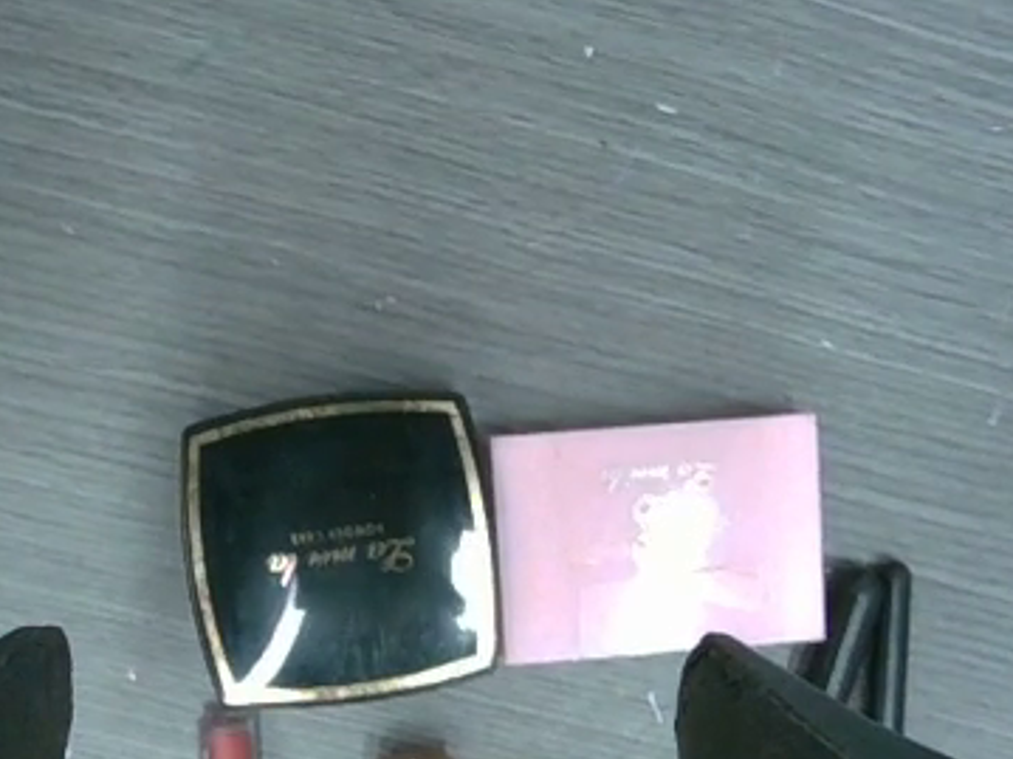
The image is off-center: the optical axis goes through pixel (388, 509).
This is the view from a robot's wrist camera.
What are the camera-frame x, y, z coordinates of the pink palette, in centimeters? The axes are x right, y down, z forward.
(6.0, 0.3, 27.2)
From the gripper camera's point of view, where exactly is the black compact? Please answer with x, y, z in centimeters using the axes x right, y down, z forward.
(-1.0, 0.5, 26.1)
